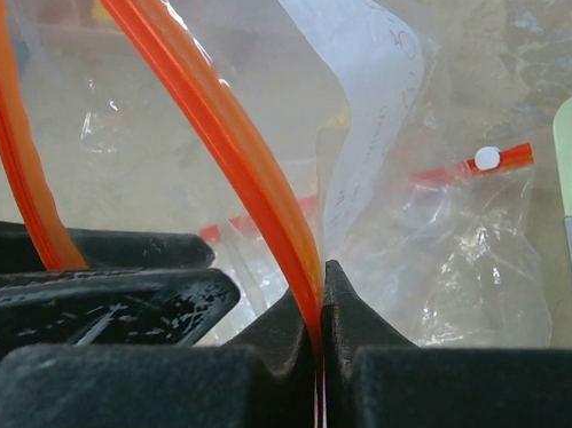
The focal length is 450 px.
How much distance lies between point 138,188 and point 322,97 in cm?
19.5

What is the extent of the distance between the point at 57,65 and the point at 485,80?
1.527 feet

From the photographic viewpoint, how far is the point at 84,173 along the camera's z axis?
0.475 meters

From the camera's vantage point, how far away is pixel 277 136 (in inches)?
15.34

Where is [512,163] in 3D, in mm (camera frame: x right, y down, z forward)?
(156, -35, 296)

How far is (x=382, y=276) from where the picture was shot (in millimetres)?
322

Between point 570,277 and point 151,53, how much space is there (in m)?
0.289

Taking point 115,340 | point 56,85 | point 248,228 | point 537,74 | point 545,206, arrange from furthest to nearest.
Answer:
point 56,85
point 248,228
point 537,74
point 545,206
point 115,340

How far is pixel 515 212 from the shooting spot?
0.295 metres

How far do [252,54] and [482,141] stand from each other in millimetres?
221

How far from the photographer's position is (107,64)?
50.2cm

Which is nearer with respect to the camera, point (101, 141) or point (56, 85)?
point (101, 141)

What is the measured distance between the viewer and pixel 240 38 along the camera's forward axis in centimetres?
42.3

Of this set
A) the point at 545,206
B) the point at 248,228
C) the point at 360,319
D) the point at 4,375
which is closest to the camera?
the point at 4,375

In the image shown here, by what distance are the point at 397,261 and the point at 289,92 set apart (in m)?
0.178

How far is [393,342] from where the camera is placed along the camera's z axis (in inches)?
3.11

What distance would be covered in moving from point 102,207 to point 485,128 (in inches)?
13.94

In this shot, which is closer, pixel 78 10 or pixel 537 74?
pixel 537 74

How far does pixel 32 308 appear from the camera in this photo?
0.114 meters

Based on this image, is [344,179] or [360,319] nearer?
[360,319]

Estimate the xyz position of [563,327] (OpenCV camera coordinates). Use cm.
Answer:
(17.4, 7.2, 26.6)

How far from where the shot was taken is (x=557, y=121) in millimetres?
221

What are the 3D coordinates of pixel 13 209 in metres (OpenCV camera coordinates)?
(-0.293, -0.004, 0.507)
